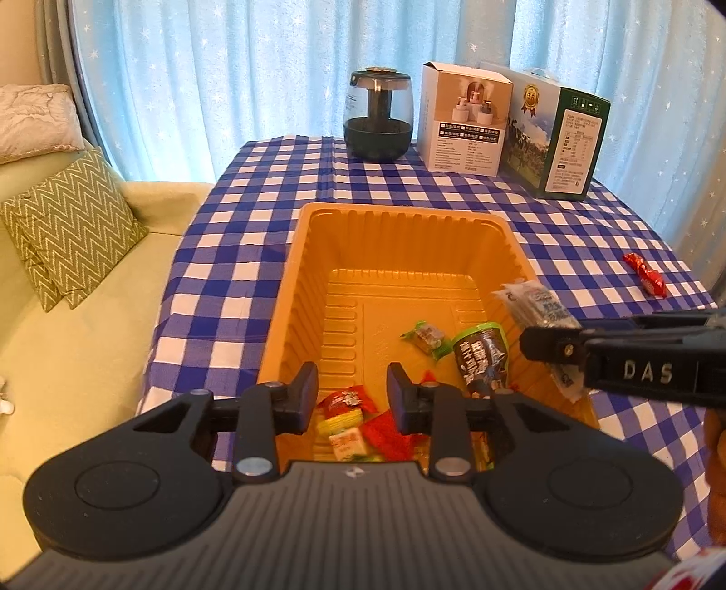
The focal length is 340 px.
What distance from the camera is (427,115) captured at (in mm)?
530

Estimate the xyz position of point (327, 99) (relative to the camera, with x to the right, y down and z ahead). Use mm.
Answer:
(-69, -489, 786)

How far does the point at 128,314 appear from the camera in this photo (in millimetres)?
733

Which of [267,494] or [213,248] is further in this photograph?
[213,248]

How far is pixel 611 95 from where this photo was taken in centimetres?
60.2

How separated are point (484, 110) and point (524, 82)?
0.332 ft

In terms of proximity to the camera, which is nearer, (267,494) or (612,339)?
(267,494)

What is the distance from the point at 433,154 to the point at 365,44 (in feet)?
1.28

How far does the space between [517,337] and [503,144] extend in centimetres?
41.3

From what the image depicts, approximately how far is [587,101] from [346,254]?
18.27 inches

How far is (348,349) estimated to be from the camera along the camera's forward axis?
0.29 m

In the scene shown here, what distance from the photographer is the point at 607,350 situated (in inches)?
3.86

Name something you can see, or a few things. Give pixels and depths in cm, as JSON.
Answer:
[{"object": "green-topped pouch", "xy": [480, 358], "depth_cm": 24.4}]

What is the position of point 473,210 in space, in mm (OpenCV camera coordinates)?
(174, -111, 460)

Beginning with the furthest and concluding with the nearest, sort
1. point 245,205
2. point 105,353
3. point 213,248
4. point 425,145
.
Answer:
point 105,353
point 425,145
point 245,205
point 213,248

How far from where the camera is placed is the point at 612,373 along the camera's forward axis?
0.315 feet

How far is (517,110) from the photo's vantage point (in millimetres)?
499

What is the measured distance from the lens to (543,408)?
8.0 cm
